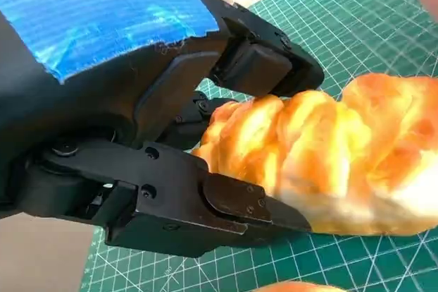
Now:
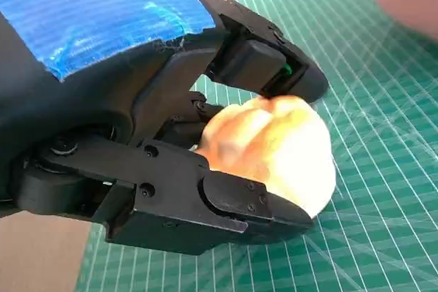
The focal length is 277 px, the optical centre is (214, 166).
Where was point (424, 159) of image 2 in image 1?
out of view
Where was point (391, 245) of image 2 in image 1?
out of view
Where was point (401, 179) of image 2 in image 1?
out of view
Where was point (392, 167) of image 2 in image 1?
out of view
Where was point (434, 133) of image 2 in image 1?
out of view
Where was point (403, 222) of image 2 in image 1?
out of view
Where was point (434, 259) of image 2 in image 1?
out of view
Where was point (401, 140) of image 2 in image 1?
out of view
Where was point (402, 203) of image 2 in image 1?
out of view
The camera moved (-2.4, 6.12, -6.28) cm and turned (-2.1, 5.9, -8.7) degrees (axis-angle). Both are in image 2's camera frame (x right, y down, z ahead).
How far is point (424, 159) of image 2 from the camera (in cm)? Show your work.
Match in image 1: out of view, so can't triangulate
Depth by eye ≈ 14.2 cm
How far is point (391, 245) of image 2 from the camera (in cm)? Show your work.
Match in image 1: out of view, so can't triangulate
Depth by eye ≈ 12.3 cm
